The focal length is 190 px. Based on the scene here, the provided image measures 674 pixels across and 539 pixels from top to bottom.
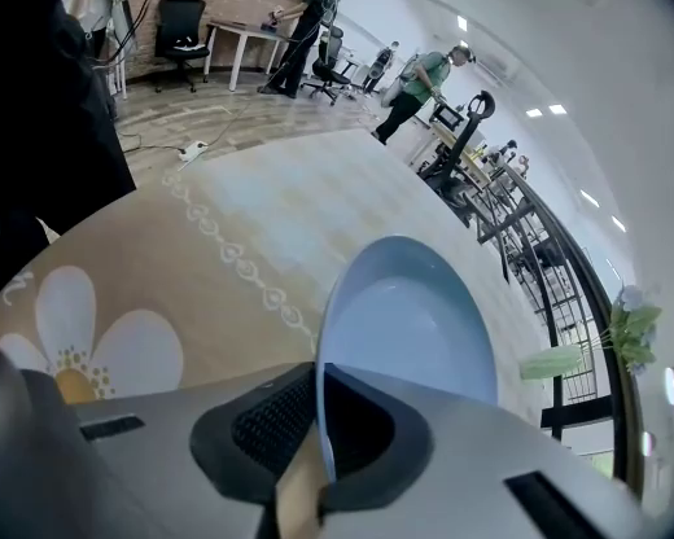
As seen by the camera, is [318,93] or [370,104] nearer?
[318,93]

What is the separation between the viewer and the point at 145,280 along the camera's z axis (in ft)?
0.323

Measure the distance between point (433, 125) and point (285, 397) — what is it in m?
2.322

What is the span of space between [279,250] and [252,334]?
7.2cm

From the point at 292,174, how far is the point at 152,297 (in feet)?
0.610

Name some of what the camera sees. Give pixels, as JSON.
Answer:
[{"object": "large blue plate", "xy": [407, 325]}]

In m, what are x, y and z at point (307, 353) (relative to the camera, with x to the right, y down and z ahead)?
(-0.020, 0.060, 0.133)

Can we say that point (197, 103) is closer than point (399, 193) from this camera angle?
No

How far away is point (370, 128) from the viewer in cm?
274.2

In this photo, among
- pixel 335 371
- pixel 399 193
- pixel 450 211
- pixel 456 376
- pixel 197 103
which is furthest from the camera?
pixel 197 103

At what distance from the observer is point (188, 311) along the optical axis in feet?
0.348

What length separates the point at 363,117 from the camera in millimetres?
2978

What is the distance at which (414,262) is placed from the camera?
186 mm

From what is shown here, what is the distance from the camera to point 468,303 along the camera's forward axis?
0.209 m

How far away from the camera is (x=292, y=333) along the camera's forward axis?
134 millimetres

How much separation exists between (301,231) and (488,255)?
469 mm

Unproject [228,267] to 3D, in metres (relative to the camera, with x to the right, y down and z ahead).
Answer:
(-0.080, -0.001, 0.132)

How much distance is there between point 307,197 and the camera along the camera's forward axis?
0.203 meters
